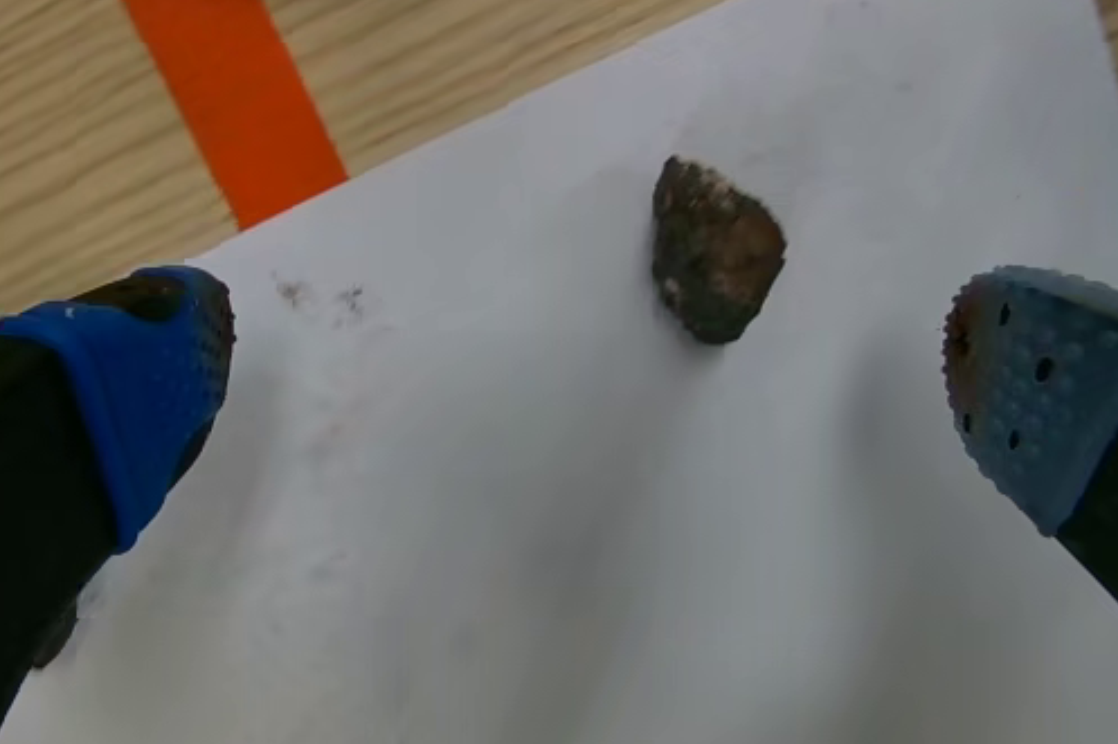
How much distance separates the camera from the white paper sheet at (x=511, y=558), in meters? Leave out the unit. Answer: 0.156
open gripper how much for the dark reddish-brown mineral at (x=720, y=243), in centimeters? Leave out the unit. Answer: 1.9
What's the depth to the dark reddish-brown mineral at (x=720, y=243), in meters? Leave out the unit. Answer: 0.125
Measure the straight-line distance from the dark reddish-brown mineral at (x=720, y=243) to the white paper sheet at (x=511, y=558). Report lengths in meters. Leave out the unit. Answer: 0.068
